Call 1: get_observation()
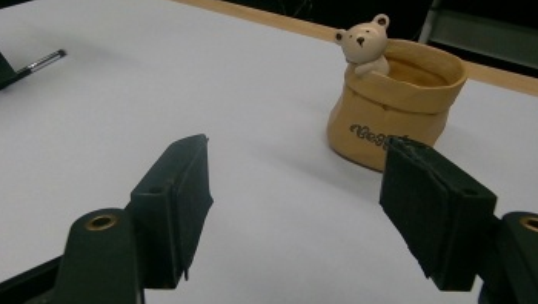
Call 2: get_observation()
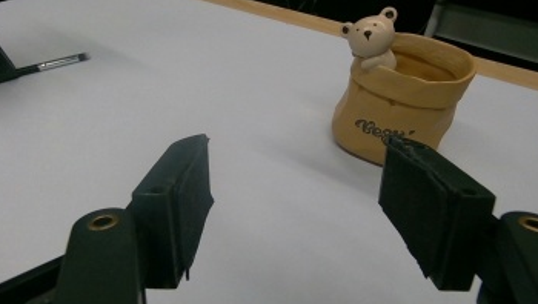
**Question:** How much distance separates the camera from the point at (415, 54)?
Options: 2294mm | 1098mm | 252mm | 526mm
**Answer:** 252mm

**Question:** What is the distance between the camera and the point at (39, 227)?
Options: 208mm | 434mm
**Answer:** 208mm

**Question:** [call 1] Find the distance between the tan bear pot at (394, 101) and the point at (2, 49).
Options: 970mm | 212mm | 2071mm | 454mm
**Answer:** 454mm

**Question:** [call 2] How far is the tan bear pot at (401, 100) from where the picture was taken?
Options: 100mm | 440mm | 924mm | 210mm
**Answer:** 210mm

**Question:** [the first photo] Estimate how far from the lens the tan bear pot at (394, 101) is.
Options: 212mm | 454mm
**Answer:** 212mm

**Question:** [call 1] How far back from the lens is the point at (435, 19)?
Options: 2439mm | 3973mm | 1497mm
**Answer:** 1497mm

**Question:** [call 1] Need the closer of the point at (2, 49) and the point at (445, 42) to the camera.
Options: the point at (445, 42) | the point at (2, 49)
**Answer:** the point at (2, 49)

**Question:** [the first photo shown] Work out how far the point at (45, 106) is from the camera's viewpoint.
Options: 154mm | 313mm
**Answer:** 313mm

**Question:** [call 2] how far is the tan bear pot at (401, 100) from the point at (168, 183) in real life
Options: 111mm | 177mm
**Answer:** 177mm

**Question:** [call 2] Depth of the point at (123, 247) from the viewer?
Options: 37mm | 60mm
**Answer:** 60mm

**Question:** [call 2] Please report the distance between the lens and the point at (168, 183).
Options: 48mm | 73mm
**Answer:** 73mm

